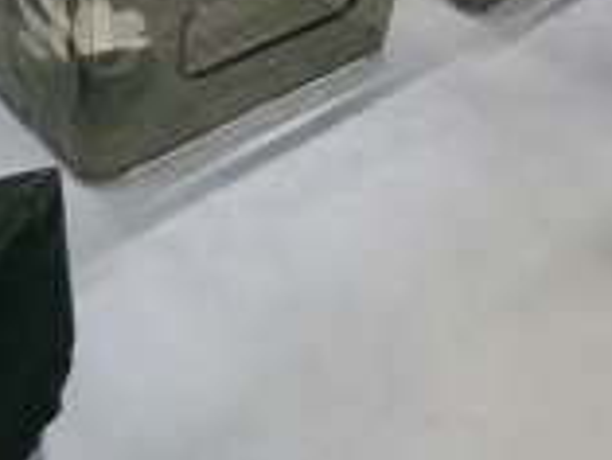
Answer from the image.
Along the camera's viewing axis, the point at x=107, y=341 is twenty-four centimetres out.
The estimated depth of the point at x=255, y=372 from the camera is twenty-five centimetres.
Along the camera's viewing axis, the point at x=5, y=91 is twenty-nine centimetres out.
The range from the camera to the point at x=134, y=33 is twenty-four centimetres.
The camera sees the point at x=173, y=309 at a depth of twenty-six centimetres.
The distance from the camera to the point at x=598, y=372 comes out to twenty-six centimetres.
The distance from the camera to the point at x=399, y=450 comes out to twenty-four centimetres.
